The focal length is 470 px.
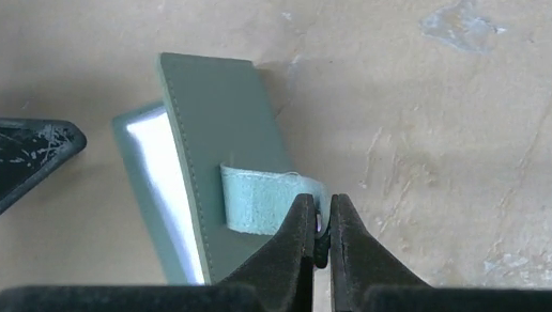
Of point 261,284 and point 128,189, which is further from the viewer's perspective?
point 128,189

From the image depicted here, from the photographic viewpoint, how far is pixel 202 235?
0.16 m

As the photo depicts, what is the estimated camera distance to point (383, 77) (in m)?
0.22

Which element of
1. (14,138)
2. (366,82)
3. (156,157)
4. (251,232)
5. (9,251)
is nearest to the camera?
(251,232)

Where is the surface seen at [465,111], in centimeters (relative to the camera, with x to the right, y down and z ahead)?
(8.8, -2.1, 20.6)

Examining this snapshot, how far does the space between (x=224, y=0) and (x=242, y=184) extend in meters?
0.12

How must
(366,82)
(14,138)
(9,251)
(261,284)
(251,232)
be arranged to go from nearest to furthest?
1. (261,284)
2. (251,232)
3. (14,138)
4. (366,82)
5. (9,251)

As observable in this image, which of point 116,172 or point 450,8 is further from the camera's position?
point 116,172

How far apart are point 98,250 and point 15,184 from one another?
8.4 centimetres

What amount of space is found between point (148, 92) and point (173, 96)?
0.10 metres

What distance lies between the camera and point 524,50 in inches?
7.76

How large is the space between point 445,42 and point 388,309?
0.20 m

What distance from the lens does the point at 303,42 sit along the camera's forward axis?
0.740 feet

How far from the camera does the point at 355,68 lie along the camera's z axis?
219 millimetres

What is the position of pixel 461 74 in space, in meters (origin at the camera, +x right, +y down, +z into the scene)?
(0.085, -0.038, 0.206)

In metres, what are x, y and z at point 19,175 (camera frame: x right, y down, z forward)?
(-0.100, 0.008, 0.194)

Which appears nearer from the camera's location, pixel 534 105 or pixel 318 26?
pixel 534 105

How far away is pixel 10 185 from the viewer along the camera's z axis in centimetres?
19.2

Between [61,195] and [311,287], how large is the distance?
9.03 inches

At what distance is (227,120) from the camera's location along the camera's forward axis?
0.18 m

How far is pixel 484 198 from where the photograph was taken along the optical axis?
20.6cm

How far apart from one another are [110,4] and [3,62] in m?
0.07

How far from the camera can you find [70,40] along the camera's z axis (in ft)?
0.86
